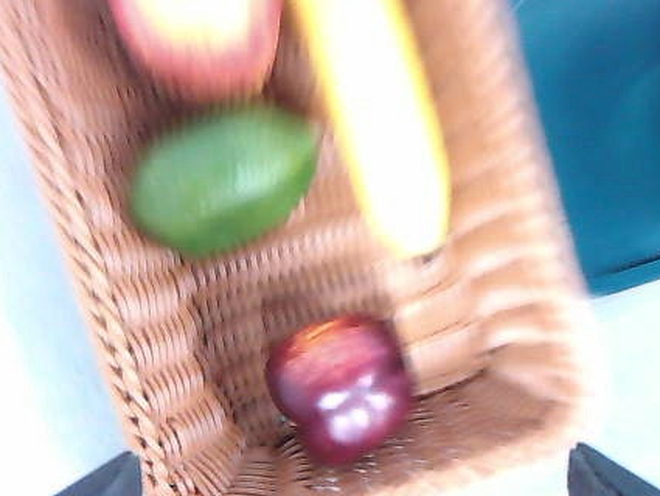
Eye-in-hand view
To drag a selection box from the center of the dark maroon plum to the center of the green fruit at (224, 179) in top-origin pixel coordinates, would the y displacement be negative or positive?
Negative.
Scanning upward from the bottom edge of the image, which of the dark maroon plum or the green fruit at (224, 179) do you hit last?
The green fruit.
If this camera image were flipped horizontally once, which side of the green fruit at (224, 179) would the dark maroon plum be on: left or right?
Left.
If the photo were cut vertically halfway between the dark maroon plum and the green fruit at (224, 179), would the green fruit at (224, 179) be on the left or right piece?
Left.
